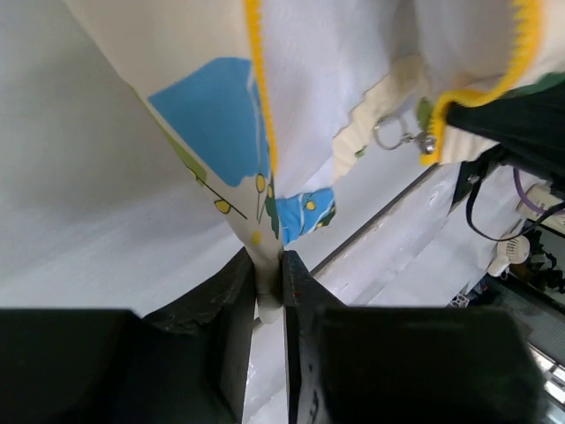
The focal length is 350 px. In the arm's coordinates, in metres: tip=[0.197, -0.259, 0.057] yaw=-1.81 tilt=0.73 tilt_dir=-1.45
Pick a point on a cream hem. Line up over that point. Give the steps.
Cream hem: pixel (265, 266)
Going straight down, the gripper lands at: (212, 205)
Offset right in the image ≈ -0.010 m, ignoring height (the point only appears right of the landing spot because of the viewpoint)
Offset up in the image ≈ 0.009 m, ignoring height (the point only appears below the landing spot because of the viewpoint)
Image right, in the arm's axes = (cos(yaw), sin(yaw)) = (cos(-1.81), sin(-1.81)) = (-0.237, -0.972)
Image up, in the arm's axes = (-sin(yaw), cos(yaw)) = (0.972, -0.237)
Move = offset right × image right + offset up × image up = -0.010 × (-0.237, -0.972) + 0.009 × (0.972, -0.237) = (0.011, 0.008) m
Goal = tip + move = (0.197, -0.259) + (0.011, 0.008) = (0.208, -0.251) m
Distance to move = √(0.011² + 0.008²) = 0.014 m
Lined up already (within 0.02 m)? 0.014 < 0.02, so yes
